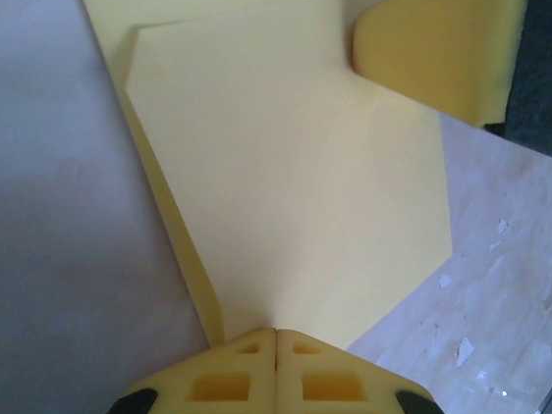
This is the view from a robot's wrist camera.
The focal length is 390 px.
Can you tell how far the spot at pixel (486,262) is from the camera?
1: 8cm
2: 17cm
2: 17cm
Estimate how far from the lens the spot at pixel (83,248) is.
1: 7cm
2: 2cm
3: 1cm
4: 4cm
1: 7cm
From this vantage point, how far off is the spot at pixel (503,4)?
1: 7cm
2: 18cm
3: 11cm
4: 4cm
1: 7cm
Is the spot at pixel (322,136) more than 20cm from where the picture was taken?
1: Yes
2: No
2: No
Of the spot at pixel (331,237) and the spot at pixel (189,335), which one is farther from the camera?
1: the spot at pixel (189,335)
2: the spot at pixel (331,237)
2: the spot at pixel (331,237)
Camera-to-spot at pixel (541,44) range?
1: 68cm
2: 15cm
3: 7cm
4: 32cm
3: 7cm
